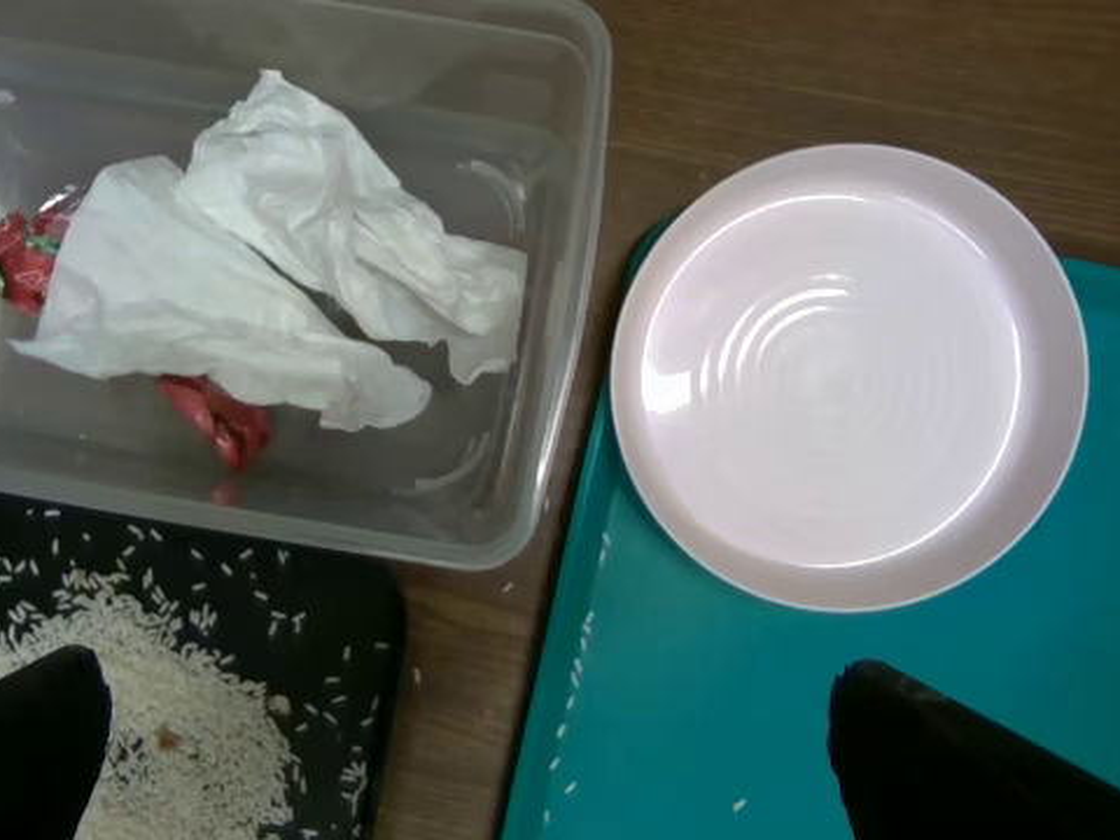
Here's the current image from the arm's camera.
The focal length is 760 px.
Distance of the teal tray from the lens? (in inches) A rough figure will do. Spell it out.
Thirteen inches.

Work out how far the plate is from the camera's viewpoint. (in inches) A rough figure will do. Spell it out.
Thirteen inches.

Edge to edge, how wide is the plate? (in inches) A rough figure will do. Spell it out.
Seven inches.

